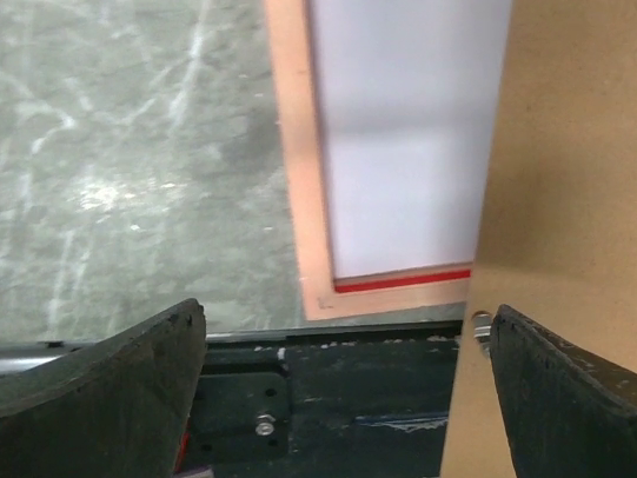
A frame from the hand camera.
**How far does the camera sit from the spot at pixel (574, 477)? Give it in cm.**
~8.3 cm

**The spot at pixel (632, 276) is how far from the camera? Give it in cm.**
~15.9 cm

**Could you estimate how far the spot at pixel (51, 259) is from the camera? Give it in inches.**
~10.6 in

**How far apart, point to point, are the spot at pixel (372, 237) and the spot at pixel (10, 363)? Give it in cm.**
~20.9 cm

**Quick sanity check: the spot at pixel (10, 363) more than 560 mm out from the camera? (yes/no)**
No

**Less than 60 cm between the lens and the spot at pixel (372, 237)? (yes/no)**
Yes

